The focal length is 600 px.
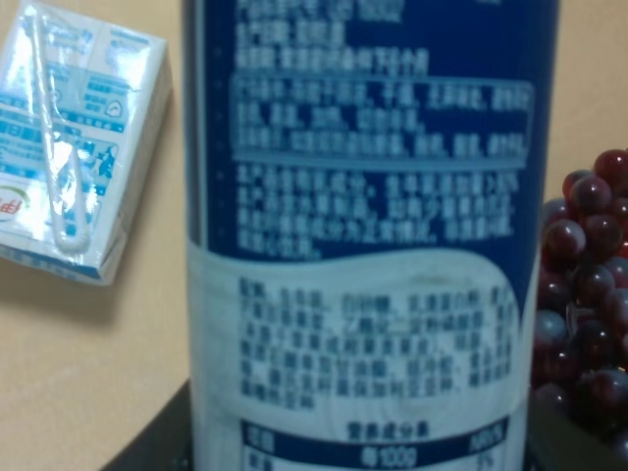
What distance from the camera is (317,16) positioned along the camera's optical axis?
0.065 m

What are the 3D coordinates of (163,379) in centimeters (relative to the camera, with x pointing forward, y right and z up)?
(27.3, -6.9, -6.5)

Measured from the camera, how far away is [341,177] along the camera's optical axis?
68 mm

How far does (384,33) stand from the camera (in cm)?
6.5

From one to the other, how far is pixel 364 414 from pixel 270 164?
3.2 cm

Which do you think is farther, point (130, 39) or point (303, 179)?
point (130, 39)

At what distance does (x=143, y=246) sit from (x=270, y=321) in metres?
0.227

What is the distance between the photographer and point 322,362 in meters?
0.072

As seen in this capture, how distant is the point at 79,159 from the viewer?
0.792ft

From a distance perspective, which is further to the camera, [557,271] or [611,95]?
[611,95]

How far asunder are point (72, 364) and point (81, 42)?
139 mm

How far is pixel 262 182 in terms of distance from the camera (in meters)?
0.070

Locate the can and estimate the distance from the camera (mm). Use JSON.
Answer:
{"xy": [364, 227], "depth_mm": 69}

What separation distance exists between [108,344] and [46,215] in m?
0.069

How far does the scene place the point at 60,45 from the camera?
0.248m

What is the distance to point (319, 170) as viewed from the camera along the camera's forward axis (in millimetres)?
68

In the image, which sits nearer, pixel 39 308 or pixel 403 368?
pixel 403 368

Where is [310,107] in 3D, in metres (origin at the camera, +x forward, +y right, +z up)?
(0.067, -0.001, 0.014)
